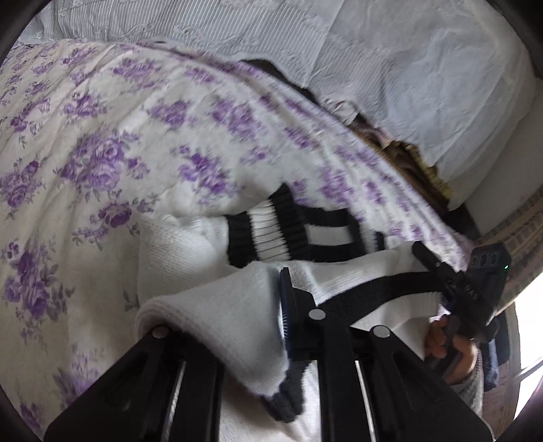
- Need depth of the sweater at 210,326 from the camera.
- 7.4 centimeters.
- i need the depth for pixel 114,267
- 8.8 centimeters.
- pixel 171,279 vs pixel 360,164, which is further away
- Pixel 360,164.
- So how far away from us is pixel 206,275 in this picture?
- 10.9 centimeters.
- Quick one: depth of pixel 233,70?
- 28.5 centimeters.
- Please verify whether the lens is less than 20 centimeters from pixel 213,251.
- Yes.
